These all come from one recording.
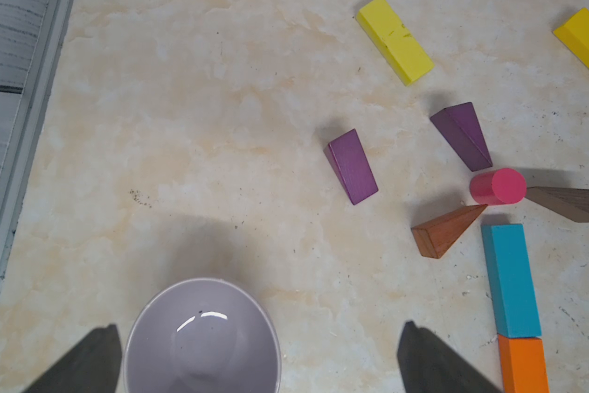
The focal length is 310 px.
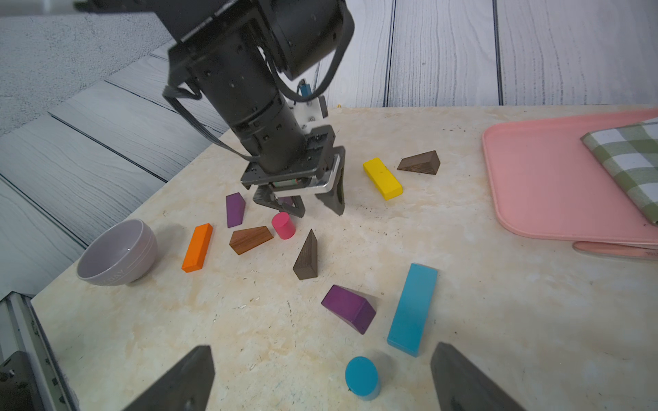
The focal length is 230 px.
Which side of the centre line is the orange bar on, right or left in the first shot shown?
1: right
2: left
1
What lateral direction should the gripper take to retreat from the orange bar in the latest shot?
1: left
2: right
2
